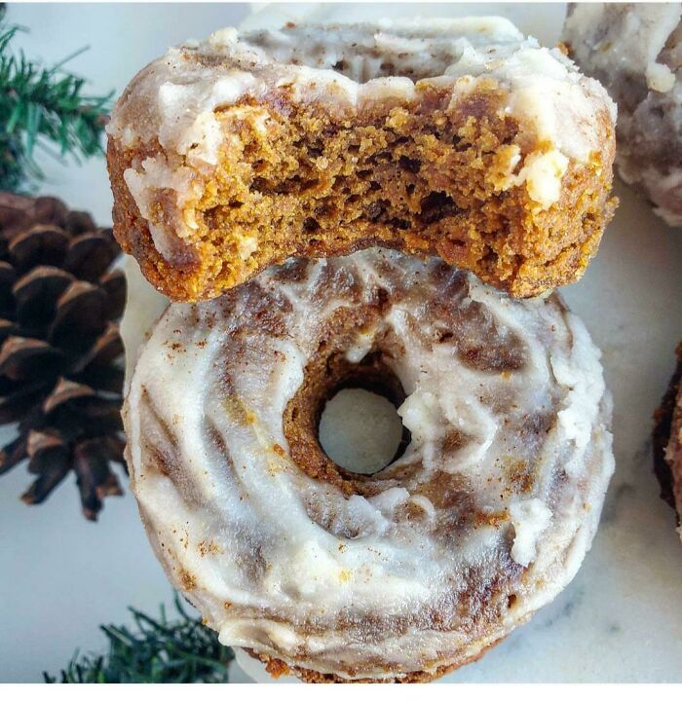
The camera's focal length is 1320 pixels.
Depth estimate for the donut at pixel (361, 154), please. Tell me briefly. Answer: I'd estimate 8.2 inches.
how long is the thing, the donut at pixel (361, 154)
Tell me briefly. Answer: It measures roughly 3.1 inches.
